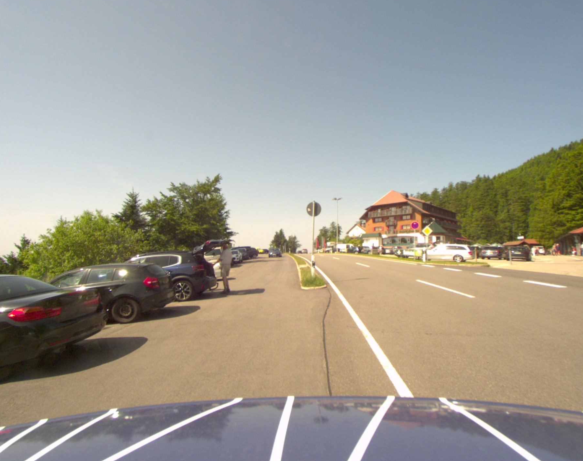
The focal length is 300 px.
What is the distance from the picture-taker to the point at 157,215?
98.4ft

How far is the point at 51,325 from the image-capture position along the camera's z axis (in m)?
3.95

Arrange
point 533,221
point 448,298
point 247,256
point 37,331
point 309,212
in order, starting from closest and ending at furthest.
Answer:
point 37,331 → point 448,298 → point 309,212 → point 247,256 → point 533,221

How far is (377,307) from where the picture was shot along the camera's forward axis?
7609 millimetres

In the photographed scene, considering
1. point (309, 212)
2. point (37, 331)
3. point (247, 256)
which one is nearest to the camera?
point (37, 331)

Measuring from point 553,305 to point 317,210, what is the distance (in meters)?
7.74

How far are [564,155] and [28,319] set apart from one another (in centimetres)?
8453

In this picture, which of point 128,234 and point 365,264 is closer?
point 365,264

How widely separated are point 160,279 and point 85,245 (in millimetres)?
20334

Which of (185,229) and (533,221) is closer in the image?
(185,229)

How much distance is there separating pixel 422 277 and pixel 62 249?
83.8 feet

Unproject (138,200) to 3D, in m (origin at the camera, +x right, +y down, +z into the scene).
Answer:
(-15.06, -2.89, 29.31)

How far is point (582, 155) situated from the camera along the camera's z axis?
190ft

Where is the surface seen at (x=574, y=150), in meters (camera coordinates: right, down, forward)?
(55.45, -15.48, 59.23)

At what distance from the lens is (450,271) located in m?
15.5

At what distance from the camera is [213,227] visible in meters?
32.7

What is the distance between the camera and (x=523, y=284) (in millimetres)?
10437

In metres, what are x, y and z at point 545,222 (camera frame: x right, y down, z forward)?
(50.87, -1.41, 59.65)

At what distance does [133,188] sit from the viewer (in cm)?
2896

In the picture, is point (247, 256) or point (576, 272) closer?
point (576, 272)

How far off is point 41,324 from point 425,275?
46.2ft

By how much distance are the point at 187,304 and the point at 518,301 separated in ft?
31.0

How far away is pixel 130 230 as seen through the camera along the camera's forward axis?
2418 cm
